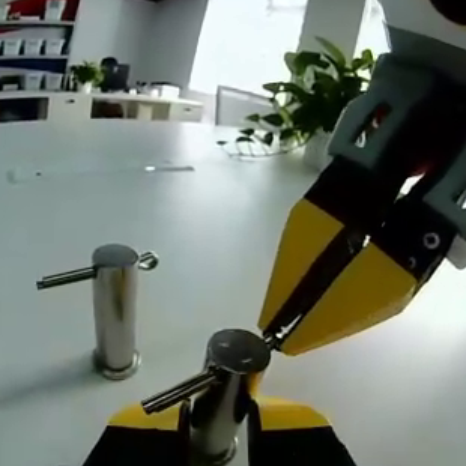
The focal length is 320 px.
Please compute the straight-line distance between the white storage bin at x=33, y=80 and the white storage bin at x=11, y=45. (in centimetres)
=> Somewhere around 72.9 centimeters.
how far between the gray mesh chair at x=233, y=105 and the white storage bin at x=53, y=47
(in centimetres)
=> Somewhere around 412.0 centimeters.
